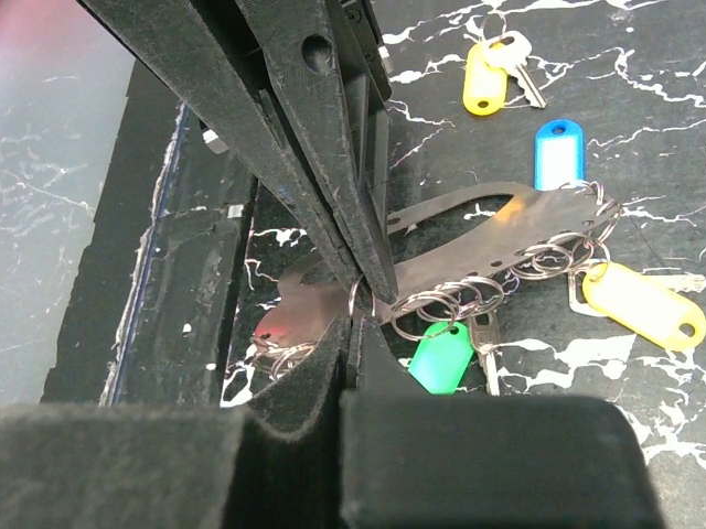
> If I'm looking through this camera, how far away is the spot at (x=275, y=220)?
Approximately 27.8 cm
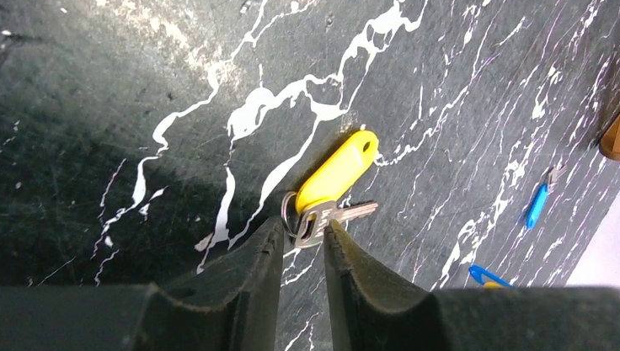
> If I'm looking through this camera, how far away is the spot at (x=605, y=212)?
Approximately 65.3 cm
